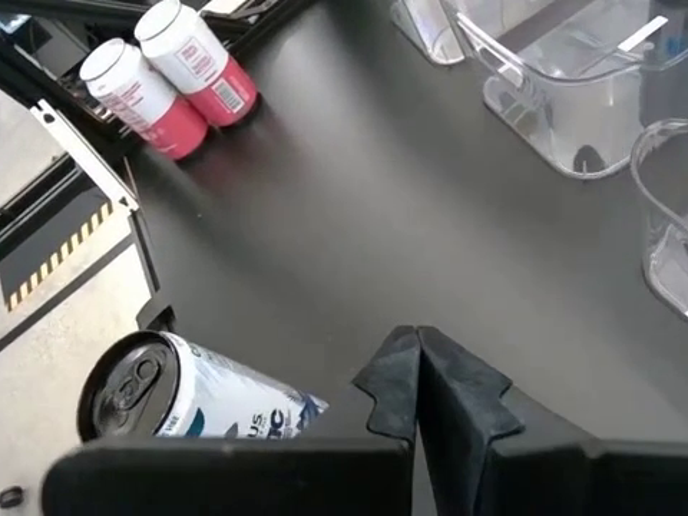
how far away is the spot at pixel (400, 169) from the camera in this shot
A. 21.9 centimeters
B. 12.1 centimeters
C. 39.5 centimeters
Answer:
C
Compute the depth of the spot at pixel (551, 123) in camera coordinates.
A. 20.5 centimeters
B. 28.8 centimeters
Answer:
B
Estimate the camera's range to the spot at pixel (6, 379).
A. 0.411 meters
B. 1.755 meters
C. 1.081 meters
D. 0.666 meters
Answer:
B
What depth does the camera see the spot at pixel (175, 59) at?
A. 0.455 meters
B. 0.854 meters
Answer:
A
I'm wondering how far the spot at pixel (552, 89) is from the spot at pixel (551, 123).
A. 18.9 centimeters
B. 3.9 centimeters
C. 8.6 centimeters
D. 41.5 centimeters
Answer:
B
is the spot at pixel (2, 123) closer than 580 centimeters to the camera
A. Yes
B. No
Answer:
A
